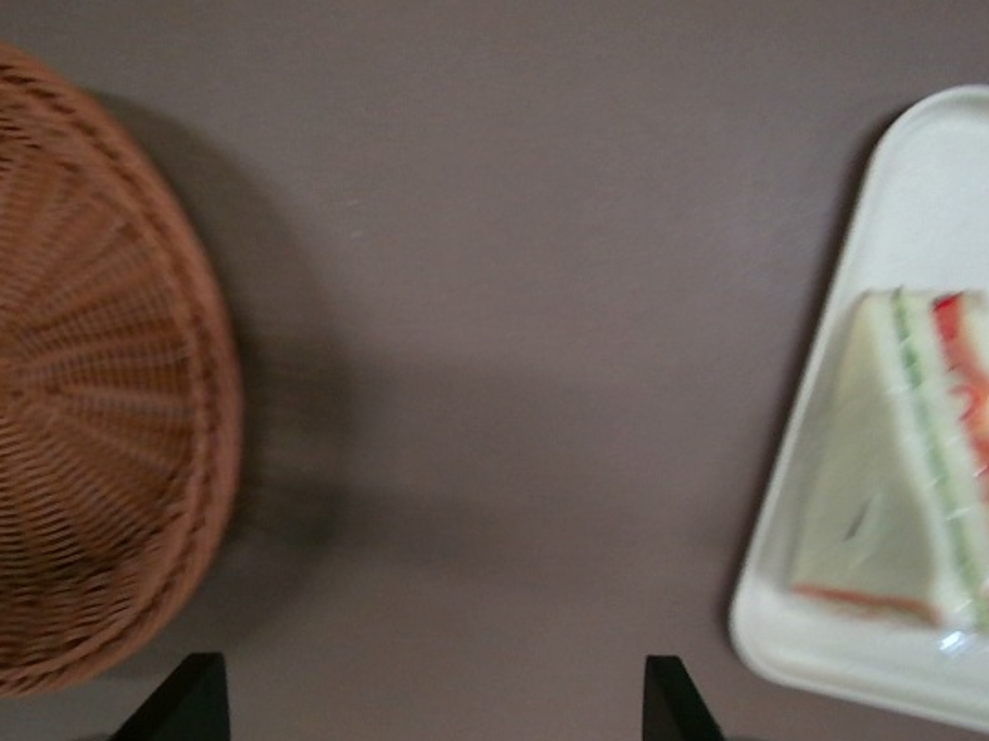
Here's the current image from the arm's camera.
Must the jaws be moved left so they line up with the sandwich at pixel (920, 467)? no
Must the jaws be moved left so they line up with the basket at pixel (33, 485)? yes
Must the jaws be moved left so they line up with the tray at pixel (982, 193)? no
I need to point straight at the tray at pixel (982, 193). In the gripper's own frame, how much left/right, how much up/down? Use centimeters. right by 21.6 and up by 13.1
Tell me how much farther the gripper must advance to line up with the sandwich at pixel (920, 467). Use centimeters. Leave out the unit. 8.9
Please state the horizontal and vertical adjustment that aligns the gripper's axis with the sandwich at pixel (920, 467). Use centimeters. right by 16.2 and up by 2.8
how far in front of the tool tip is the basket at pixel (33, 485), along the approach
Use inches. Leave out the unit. 7.3
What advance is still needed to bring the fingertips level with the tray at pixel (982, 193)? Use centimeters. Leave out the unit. 15.2
